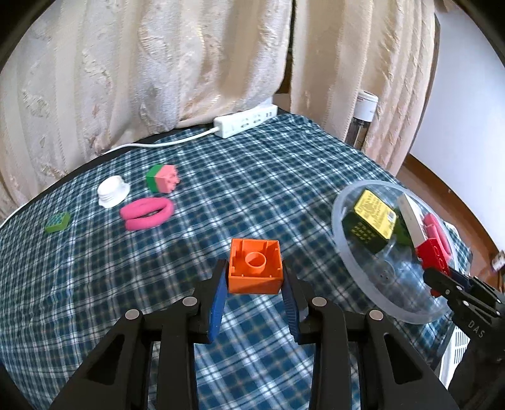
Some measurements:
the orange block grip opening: 0.031 m
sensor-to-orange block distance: 0.108 m
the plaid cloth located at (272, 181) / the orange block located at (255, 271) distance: 0.209 m
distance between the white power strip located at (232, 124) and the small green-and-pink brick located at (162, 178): 0.215 m
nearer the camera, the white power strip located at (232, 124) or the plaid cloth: The plaid cloth
